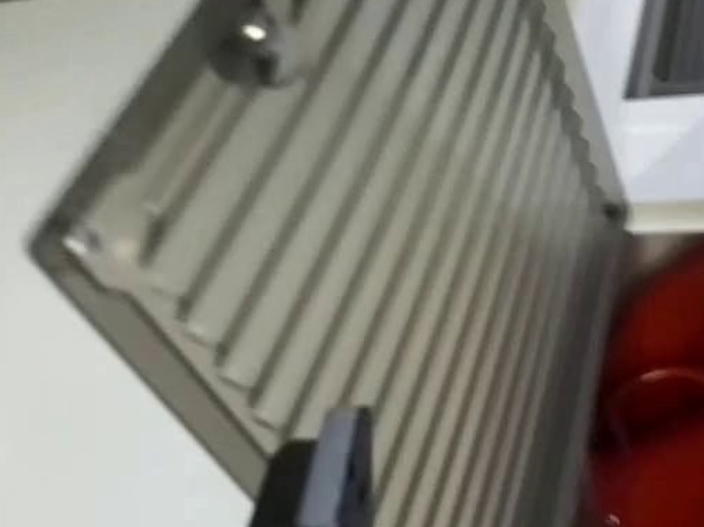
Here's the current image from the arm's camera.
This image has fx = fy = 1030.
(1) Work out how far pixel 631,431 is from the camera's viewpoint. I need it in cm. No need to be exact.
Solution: ~48cm
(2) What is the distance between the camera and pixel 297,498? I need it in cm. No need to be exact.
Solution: ~13cm
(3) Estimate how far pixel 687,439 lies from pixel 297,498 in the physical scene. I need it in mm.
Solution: ~364mm
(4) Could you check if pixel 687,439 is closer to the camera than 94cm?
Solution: Yes
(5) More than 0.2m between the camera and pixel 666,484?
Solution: Yes
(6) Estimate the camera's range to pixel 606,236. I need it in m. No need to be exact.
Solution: ~0.38m
